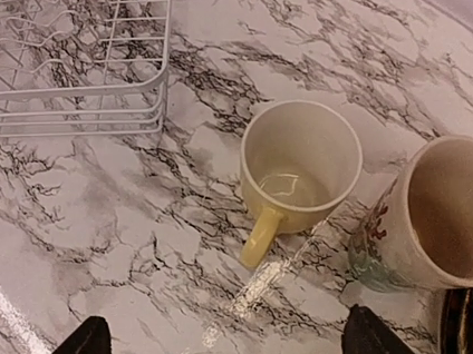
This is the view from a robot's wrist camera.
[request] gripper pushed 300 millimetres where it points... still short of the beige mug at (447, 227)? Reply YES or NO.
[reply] NO.
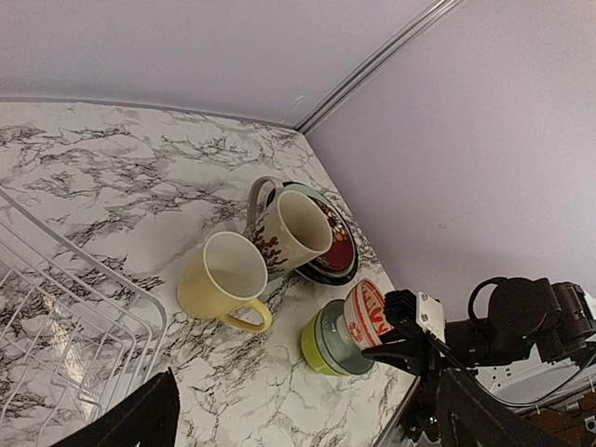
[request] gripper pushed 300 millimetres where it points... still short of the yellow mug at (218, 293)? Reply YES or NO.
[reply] NO.
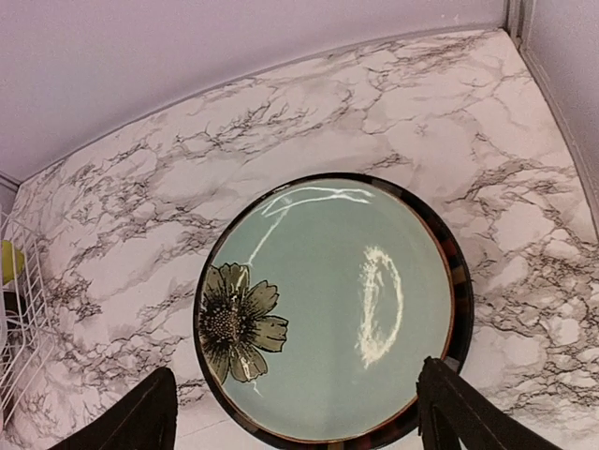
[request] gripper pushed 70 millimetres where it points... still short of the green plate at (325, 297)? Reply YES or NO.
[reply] YES.
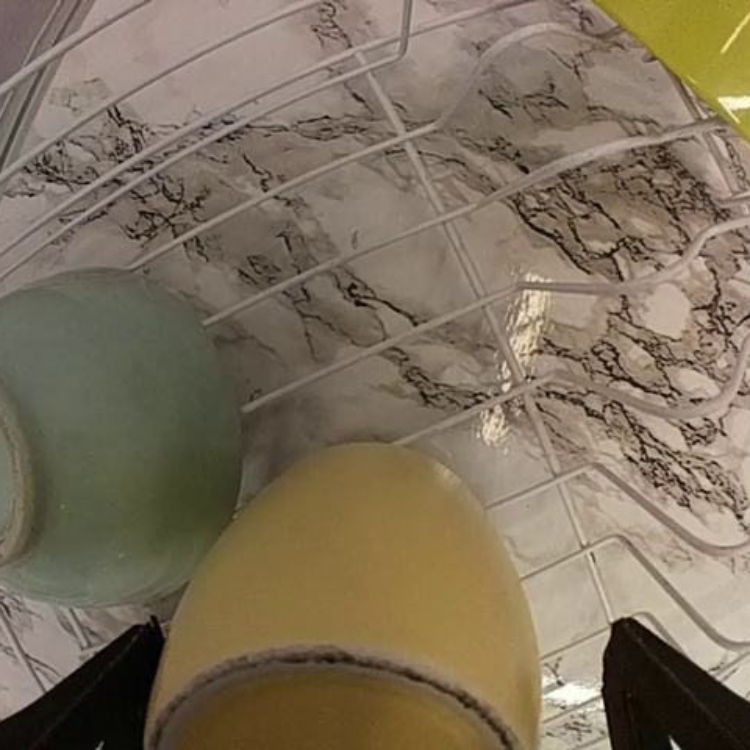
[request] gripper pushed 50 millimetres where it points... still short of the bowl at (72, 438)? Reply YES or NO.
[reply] NO.
